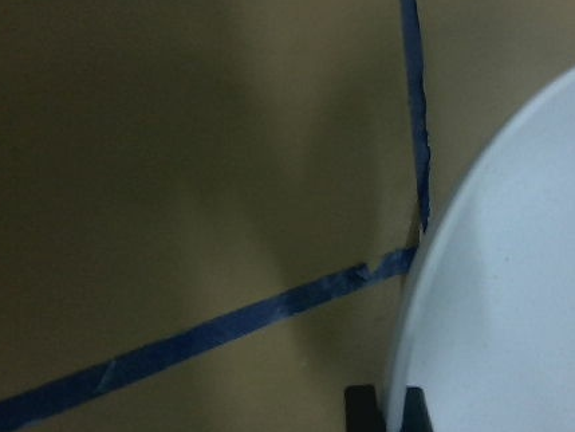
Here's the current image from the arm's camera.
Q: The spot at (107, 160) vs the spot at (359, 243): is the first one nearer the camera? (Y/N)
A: Y
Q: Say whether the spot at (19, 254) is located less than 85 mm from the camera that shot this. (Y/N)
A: N
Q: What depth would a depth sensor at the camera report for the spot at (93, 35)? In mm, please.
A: That's 182 mm.
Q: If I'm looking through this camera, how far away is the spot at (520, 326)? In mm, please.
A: Approximately 195 mm.
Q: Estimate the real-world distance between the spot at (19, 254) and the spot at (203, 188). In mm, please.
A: My estimate is 57 mm.
